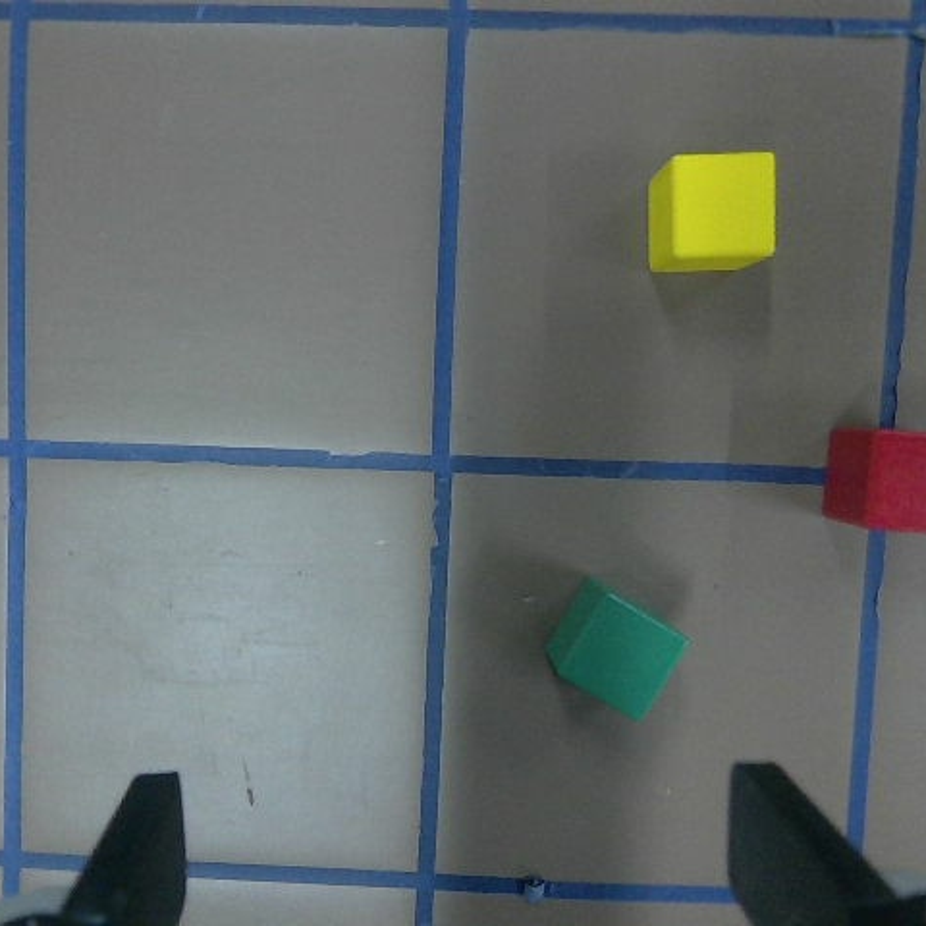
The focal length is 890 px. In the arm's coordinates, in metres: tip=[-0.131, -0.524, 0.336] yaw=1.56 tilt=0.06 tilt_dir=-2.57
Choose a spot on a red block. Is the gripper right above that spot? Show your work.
Red block: pixel (896, 481)
Spot straight below the gripper: (423, 535)
Offset right in the picture ≈ 0.234 m
Offset up in the picture ≈ 0.031 m
Picture right, in the arm's axes = (cos(yaw), sin(yaw)) = (cos(1.56), sin(1.56)) = (0.011, 1.000)
Picture up, in the arm's axes = (-sin(yaw), cos(yaw)) = (-1.000, 0.011)
Move = offset right × picture right + offset up × picture up = 0.234 × (0.011, 1.000) + 0.031 × (-1.000, 0.011) = (-0.028, 0.234) m
New position = tip + move = (-0.131, -0.524) + (-0.028, 0.234) = (-0.159, -0.290) m
Distance to move = √((-0.028)² + 0.234²) = 0.236 m
Lined up (within 0.02 m)? 0.236 ≥ 0.02, so no
